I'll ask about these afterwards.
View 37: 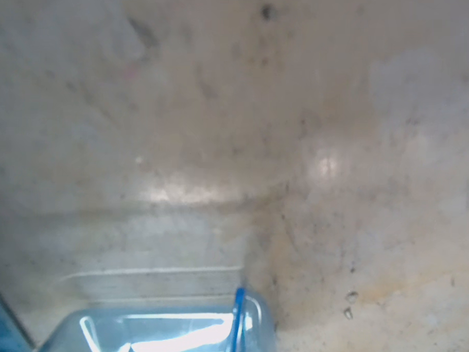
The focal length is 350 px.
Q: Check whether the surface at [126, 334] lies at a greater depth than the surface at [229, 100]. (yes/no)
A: yes
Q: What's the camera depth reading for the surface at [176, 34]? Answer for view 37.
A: 5.8 centimetres
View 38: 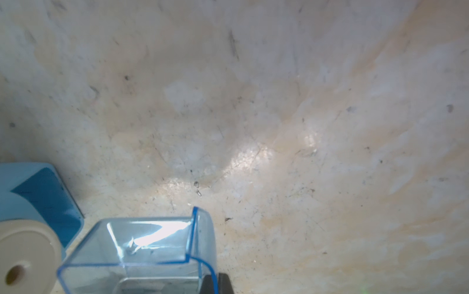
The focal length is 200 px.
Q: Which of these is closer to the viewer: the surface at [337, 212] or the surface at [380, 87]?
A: the surface at [380, 87]
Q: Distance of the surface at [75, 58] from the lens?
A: 9.3 centimetres
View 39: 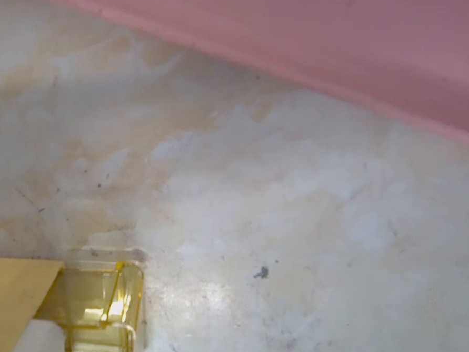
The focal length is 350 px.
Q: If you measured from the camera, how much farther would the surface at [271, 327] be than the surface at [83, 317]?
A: 2.8 centimetres
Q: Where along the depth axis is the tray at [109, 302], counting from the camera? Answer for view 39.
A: 12.5 centimetres
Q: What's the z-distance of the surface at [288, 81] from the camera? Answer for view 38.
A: 10.0 centimetres
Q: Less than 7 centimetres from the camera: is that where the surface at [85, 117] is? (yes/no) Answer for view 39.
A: no
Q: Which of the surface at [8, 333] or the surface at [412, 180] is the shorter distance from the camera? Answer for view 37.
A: the surface at [412, 180]
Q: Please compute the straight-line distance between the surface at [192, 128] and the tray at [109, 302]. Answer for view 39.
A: 6.7 centimetres
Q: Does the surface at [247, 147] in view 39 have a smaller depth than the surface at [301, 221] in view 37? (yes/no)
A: no
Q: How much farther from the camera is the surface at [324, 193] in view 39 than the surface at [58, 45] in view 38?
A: 4.2 centimetres
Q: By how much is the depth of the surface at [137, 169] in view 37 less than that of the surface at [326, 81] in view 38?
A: 2.7 centimetres
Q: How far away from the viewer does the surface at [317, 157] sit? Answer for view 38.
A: 11.9 centimetres
